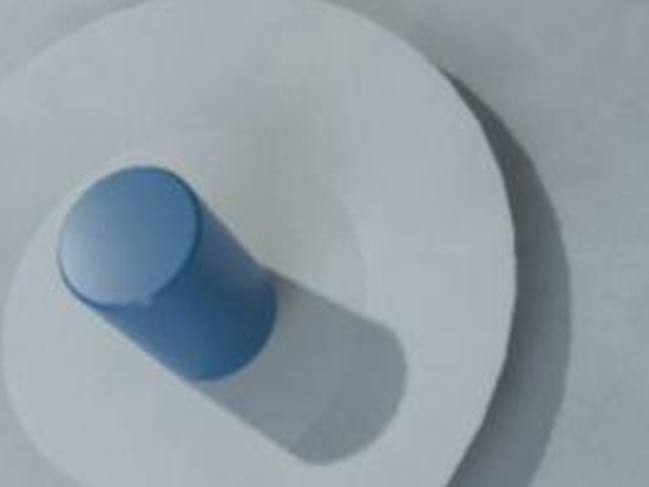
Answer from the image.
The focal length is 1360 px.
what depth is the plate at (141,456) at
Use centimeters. about 36.0 cm
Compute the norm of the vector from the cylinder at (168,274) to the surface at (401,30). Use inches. about 4.7 in
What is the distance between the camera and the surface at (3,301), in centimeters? about 39.3 cm
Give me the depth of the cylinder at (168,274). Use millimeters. about 313 mm
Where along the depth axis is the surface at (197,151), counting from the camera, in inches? about 15.5 in
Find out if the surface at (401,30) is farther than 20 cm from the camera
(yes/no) yes
